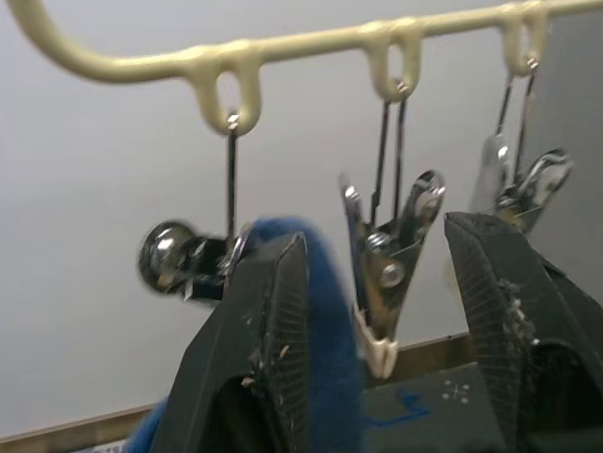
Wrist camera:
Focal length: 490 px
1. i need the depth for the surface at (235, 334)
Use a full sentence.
Measured from the camera, the surface at (235, 334) is 0.074m away.
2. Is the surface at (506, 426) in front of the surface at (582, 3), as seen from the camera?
yes
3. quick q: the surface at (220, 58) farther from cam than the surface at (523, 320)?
yes
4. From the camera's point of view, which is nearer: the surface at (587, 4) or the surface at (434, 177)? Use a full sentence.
Looking at the surface at (587, 4) and the surface at (434, 177), the camera sits closer to the surface at (434, 177).
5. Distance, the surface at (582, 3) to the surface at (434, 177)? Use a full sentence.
Measured point to point, the surface at (582, 3) and the surface at (434, 177) are 0.089m apart.
